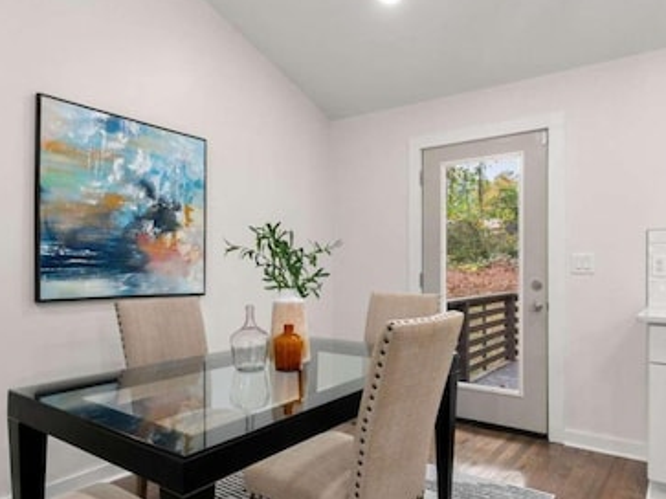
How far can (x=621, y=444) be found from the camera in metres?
2.97

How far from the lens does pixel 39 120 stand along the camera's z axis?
92.9 inches

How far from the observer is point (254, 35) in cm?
347

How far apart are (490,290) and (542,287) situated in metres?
0.34

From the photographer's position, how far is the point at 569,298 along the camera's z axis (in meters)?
3.18

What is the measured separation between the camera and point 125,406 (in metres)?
1.51

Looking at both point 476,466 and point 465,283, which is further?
point 465,283

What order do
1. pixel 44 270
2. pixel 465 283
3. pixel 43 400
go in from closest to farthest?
pixel 43 400 → pixel 44 270 → pixel 465 283

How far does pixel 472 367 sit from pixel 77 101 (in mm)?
2862

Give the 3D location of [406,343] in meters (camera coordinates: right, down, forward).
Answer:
(0.20, 0.26, 1.39)

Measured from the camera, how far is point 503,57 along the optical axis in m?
3.24

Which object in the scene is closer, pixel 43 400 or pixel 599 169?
pixel 43 400

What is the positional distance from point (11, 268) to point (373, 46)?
2.43 meters

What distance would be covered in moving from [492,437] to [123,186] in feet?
8.88

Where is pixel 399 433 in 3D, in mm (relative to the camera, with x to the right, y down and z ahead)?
(198, 556, 1523)

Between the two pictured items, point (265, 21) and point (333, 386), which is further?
point (265, 21)

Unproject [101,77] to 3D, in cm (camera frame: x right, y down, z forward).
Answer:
(-116, -85, 264)

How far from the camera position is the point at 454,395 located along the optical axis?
2.21m

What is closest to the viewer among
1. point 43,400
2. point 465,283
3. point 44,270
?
point 43,400

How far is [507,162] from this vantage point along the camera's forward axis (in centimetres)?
345

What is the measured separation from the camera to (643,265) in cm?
294

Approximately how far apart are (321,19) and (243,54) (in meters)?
0.59

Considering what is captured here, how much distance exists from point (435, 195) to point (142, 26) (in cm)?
213
